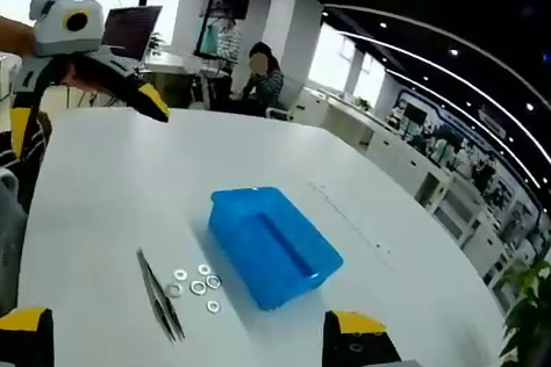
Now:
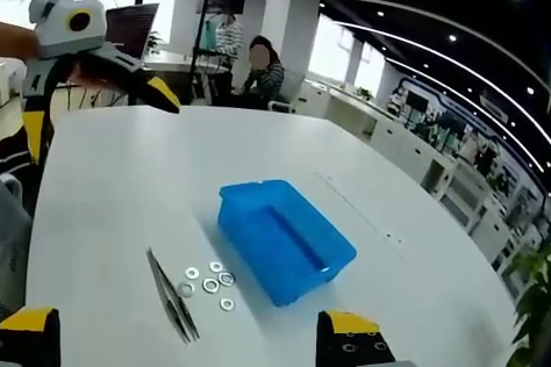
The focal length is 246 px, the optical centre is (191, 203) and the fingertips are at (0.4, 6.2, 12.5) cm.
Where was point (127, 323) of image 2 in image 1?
[117, 323]
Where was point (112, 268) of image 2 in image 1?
[103, 268]
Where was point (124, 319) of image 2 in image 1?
[115, 320]
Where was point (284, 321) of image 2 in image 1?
[270, 324]
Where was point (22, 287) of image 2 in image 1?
[14, 282]
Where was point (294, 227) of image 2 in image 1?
[284, 234]
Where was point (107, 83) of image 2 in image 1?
[100, 86]
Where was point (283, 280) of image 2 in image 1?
[270, 285]
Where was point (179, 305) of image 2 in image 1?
[166, 305]
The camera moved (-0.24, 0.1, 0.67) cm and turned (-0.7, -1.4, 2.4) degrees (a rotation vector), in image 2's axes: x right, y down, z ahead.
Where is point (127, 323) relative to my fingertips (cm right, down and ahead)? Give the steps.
In image 1: (117, 323)
Lens distortion: too large to triangulate
Depth ≈ 20.9 cm
Right of the camera ≈ -6.1 cm
Down from the camera ≈ 11.4 cm
Offset = (right, down, depth) - fingertips = (-6.1, 11.4, 20.9) - (0.4, 6.2, 12.5) = (-6.5, 5.2, 8.4) cm
Between the fingers? no
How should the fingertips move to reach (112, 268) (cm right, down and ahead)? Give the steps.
In image 1: (103, 268)
Lens distortion: small
Corrected for the turn = (103, 268) rotated by (0.7, 1.4, -2.4) degrees = (113, 268)
Parallax in x = 113 - 112 = 1 px, too small to triangulate
Depth ≈ 25.6 cm
Right of the camera ≈ -8.8 cm
Down from the camera ≈ 7.2 cm
Offset = (right, down, depth) - fingertips = (-8.8, 7.2, 25.6) - (0.4, 6.2, 12.5) = (-9.2, 1.0, 13.1) cm
Between the fingers? no
